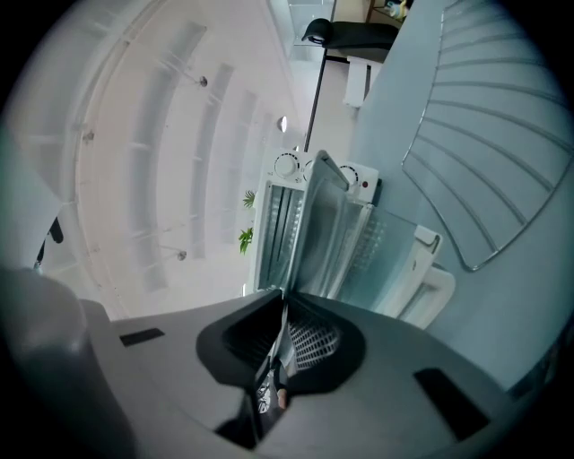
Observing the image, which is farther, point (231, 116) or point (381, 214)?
point (231, 116)

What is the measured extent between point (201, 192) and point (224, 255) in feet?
6.685

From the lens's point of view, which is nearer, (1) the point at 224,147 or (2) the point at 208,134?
(2) the point at 208,134

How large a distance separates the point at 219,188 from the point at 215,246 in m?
1.723

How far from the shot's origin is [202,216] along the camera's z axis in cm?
321.3

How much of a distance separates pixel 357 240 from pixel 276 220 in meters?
0.222

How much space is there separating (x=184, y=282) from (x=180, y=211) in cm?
167.8

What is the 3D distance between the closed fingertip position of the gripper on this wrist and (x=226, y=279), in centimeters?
379.0

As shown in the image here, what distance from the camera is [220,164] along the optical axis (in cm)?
323.9

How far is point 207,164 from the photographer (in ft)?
9.624

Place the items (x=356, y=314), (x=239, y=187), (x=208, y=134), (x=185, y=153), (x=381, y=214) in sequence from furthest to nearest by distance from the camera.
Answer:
1. (x=239, y=187)
2. (x=208, y=134)
3. (x=185, y=153)
4. (x=381, y=214)
5. (x=356, y=314)

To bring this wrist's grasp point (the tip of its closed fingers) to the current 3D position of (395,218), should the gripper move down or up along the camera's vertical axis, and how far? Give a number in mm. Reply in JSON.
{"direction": "up", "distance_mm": 70}

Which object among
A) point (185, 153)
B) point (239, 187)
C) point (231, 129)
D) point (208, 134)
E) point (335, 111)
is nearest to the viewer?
point (335, 111)

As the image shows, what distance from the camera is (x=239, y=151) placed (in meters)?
3.595

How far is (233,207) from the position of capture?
4.131 meters

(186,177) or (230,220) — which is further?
(230,220)

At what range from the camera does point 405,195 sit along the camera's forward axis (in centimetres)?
17.9

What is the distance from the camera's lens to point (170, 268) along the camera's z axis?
8.084ft

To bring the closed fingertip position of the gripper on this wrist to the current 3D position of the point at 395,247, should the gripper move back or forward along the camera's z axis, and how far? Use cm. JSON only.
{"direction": "forward", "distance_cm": 7.5}

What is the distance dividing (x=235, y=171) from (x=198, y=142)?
1.388 metres

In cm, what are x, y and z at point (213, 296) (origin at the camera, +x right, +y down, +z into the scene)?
(-172.2, 157.2, 268.3)

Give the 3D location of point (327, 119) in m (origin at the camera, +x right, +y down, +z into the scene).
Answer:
(0.228, -0.624, 0.642)

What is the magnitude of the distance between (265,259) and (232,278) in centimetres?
355.6

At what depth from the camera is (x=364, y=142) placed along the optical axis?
43.2cm

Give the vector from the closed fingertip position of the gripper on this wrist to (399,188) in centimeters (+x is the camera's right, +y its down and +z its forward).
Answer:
(20.7, -12.4, 9.2)

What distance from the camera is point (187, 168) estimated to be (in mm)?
2466

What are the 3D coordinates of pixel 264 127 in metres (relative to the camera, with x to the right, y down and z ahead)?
(-0.826, -3.452, 4.010)
